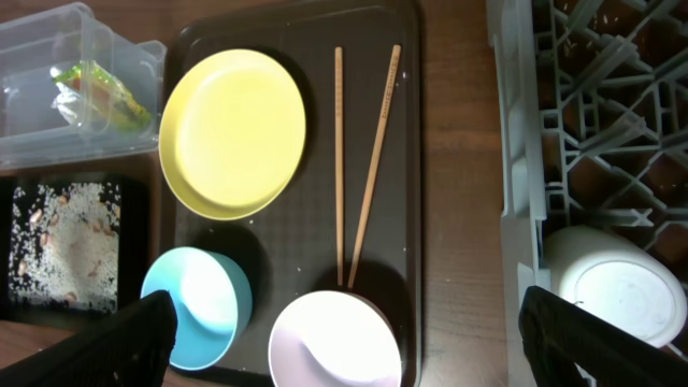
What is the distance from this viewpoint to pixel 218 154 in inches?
15.58

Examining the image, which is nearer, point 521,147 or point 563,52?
point 521,147

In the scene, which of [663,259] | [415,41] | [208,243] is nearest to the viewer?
[663,259]

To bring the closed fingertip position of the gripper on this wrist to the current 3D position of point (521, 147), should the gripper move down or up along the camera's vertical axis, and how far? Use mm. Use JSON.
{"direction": "up", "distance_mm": 64}

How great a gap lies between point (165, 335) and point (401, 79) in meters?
0.305

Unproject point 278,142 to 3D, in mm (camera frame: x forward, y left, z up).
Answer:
(373, 66, 53)

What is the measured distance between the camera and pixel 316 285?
0.351m

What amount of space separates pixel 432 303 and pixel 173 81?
38.6 cm

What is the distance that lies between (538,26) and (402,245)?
22.3 centimetres

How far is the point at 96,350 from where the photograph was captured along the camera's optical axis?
0.217ft

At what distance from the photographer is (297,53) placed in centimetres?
37.4

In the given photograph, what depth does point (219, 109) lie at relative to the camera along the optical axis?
1.302 feet

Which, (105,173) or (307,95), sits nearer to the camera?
(307,95)

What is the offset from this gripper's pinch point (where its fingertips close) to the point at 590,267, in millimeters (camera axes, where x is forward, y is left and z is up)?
(105, -145, -9)

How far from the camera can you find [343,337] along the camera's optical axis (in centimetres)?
33.0

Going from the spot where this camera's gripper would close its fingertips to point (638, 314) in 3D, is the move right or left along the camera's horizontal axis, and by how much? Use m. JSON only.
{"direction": "right", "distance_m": 0.164}

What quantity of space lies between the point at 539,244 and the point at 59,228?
1.850 feet

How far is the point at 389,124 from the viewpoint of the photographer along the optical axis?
33.8 cm

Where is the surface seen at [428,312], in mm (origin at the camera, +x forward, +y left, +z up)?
(319, -80, -110)

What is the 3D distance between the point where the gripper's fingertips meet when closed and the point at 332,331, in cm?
26.1

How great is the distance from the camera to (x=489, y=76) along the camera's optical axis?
0.316 m

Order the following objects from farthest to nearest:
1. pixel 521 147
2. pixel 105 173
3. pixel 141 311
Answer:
pixel 105 173 → pixel 521 147 → pixel 141 311

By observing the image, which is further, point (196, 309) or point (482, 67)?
point (196, 309)

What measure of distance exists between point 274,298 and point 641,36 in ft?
1.297

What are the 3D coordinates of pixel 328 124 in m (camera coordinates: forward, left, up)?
(0.358, 0.013, 0.069)

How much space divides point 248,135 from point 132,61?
0.165 metres

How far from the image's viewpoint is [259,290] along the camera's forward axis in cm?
37.1
